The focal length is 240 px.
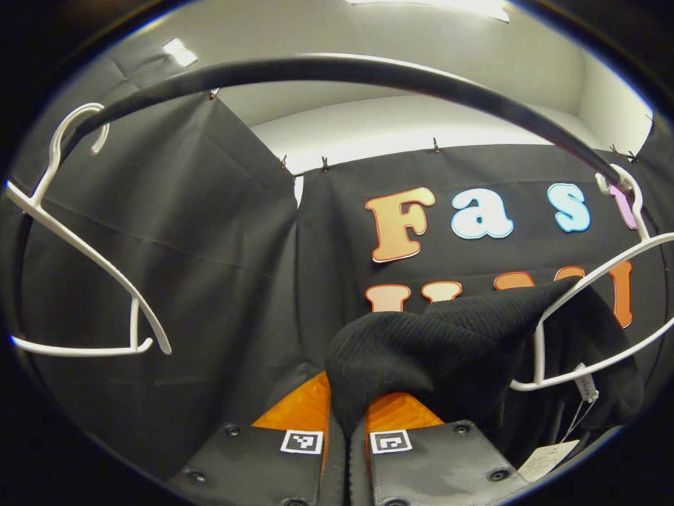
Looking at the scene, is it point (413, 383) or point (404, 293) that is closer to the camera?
point (413, 383)

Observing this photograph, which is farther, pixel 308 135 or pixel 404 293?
pixel 308 135

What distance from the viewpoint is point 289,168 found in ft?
3.933

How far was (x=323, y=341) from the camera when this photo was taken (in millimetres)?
828

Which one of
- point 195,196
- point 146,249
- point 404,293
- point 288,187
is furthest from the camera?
point 288,187

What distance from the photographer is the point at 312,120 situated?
166.6 cm

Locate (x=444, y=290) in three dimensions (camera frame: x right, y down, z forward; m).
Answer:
(0.343, 0.137, 0.695)

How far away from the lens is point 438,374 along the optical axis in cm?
12.6

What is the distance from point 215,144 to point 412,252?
0.793m

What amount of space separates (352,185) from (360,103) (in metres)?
1.276

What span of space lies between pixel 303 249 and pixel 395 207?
42.9cm

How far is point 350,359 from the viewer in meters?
0.126

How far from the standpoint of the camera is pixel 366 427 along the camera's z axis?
8.2 centimetres

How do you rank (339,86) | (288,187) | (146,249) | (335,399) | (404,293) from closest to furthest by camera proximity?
(335,399) → (146,249) → (404,293) → (288,187) → (339,86)

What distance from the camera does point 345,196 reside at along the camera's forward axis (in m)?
1.000

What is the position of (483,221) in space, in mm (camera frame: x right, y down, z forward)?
(514, -130, 708)

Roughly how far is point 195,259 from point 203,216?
0.462 ft

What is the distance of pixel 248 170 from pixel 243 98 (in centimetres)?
143.8

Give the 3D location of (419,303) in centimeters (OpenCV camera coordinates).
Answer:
(27.0, 18.9, 72.2)

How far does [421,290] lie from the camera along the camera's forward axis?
0.731 meters

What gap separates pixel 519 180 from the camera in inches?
27.35

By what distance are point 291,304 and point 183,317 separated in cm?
44.7

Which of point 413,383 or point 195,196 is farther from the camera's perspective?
point 195,196
